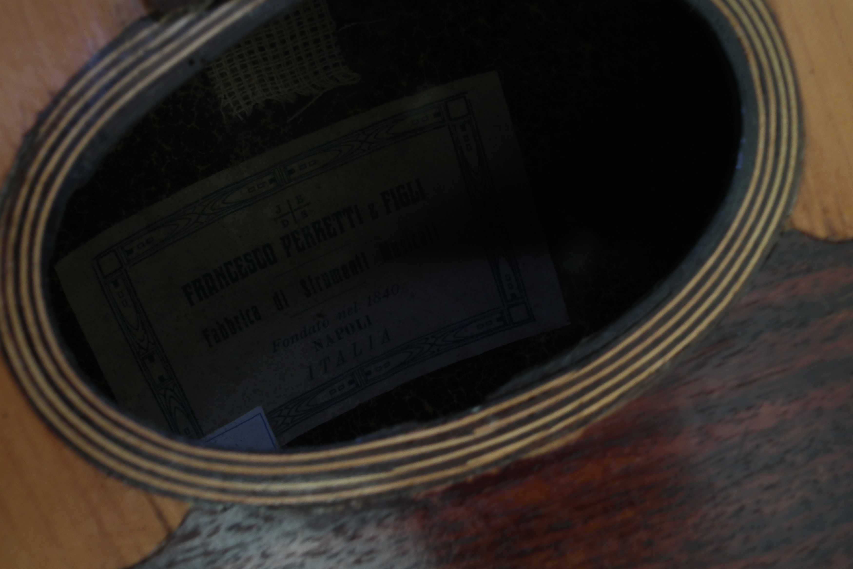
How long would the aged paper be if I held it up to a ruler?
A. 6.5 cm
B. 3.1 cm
A
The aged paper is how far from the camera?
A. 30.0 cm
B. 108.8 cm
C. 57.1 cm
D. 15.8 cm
D
